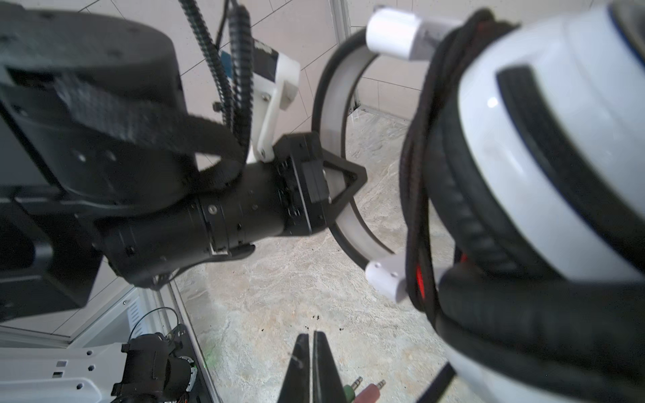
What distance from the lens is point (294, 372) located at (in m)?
0.070

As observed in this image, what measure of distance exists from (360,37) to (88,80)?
0.139 metres

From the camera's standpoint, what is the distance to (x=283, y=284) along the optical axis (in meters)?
0.480

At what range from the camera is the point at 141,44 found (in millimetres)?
85

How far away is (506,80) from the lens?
0.057 meters

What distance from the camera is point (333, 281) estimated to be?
452 mm

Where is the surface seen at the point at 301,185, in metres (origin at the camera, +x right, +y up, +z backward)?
(-0.006, 0.019, -0.146)

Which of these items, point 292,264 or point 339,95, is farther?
point 292,264

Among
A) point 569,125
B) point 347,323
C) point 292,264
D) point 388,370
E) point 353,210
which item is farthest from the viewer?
point 292,264

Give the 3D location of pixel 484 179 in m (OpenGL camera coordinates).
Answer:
(0.049, 0.010, -0.064)

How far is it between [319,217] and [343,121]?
94 mm

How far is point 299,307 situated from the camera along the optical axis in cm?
44.4

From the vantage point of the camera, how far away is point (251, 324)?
0.455 metres

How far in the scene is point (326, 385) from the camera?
0.212ft

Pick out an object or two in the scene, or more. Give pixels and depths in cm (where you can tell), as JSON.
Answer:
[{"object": "white headset", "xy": [544, 149], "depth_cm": 5.2}, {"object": "cable", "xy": [417, 181]}]

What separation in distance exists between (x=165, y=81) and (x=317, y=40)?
65.9 centimetres

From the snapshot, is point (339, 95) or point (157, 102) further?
point (339, 95)

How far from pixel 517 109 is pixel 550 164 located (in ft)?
0.046
